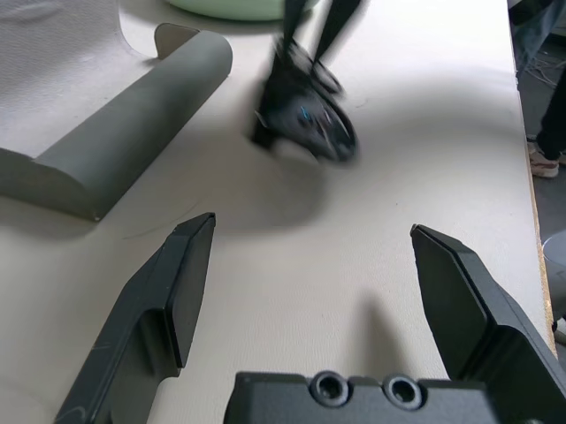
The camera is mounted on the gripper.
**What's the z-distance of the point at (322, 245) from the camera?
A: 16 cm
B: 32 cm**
A

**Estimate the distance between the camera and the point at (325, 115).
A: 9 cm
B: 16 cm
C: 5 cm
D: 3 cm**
B

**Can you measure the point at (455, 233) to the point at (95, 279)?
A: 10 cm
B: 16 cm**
B

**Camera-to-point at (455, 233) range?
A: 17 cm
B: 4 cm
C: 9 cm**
A

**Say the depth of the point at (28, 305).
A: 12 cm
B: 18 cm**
A

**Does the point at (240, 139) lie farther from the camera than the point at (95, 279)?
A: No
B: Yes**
B

